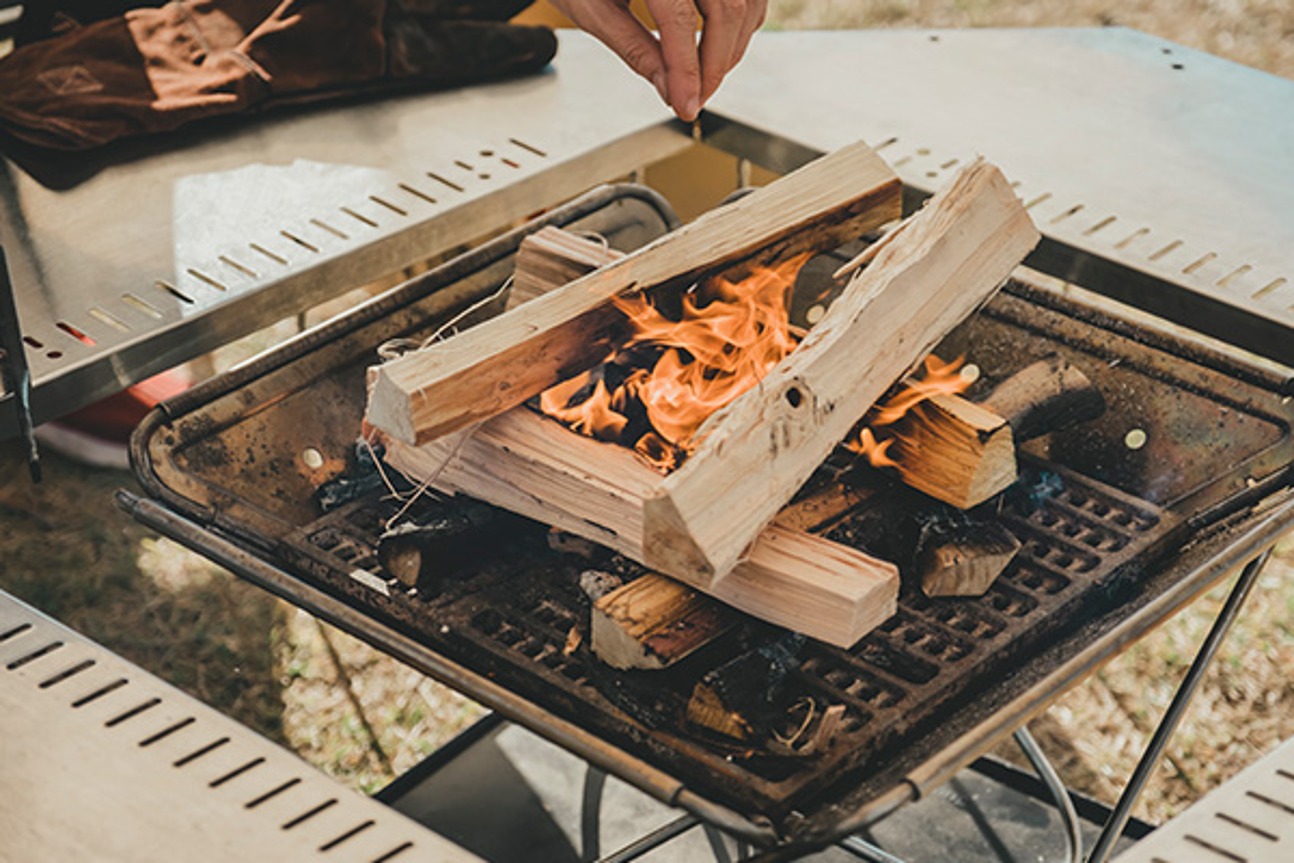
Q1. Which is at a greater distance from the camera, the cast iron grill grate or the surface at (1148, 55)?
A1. the surface at (1148, 55)

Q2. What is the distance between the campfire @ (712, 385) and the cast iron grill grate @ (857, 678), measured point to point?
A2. approx. 18.8 cm

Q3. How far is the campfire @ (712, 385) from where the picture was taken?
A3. approx. 108.9 cm

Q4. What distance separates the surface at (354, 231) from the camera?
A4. approx. 122.5 cm

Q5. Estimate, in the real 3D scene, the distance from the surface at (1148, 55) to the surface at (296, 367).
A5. approx. 68.9 cm

